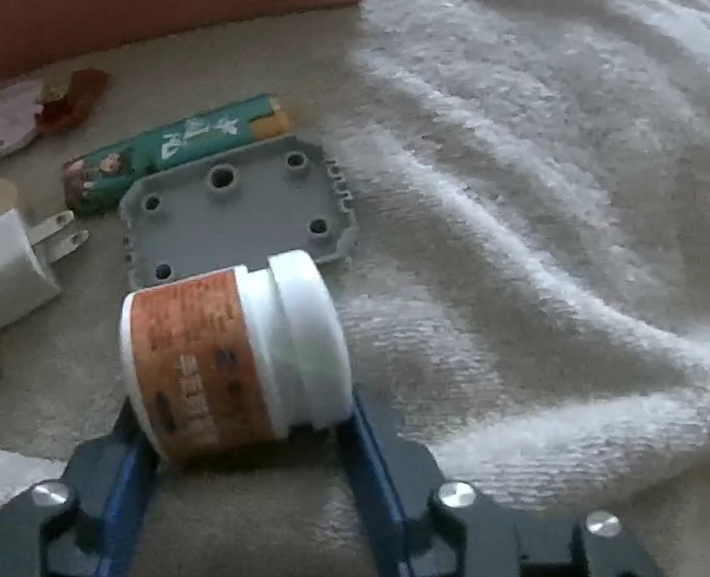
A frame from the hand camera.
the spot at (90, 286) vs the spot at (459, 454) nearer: The spot at (459, 454)
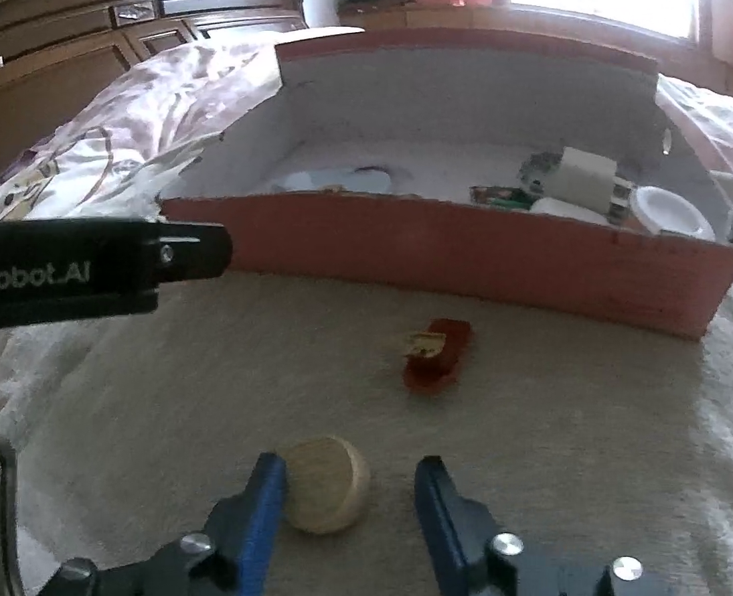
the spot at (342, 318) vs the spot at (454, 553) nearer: The spot at (454, 553)
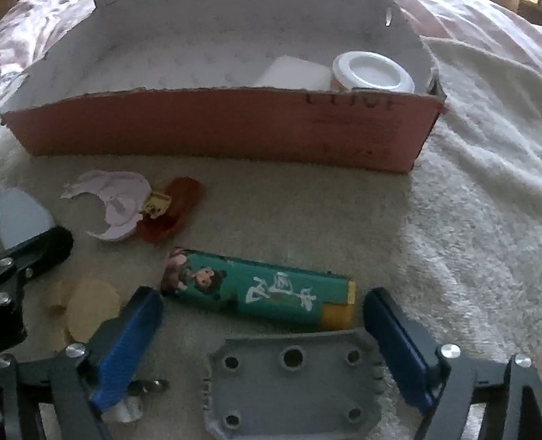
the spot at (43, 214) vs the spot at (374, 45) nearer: The spot at (43, 214)
